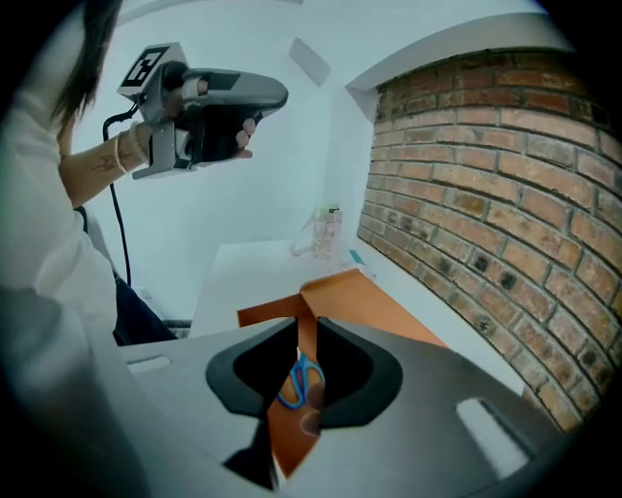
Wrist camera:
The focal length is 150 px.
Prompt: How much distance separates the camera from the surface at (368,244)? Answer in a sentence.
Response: Along the camera's viewing axis, the surface at (368,244) is 63.0 centimetres out.

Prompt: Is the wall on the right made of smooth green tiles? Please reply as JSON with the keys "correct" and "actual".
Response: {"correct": false, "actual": "The wall on the right is made of reddish-brown bricks."}

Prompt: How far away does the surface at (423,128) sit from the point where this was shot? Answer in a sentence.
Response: Seen from the camera, the surface at (423,128) lies at a depth of 31.0 centimetres.

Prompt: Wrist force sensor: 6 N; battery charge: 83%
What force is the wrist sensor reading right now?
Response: 6 N

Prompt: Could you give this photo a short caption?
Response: A gripper's view of an open orange-brown case on a white table beside a brick wall.

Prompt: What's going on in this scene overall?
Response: A wide-angle camera looks past dark gripper jaws at a white table with an open orange-brown container on it. On the left, a person in a white top holds up a grey handheld device with a black-and-white marker and a cable. A brick wall runs along the right side.

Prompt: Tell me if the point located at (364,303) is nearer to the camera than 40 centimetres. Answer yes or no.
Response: Yes

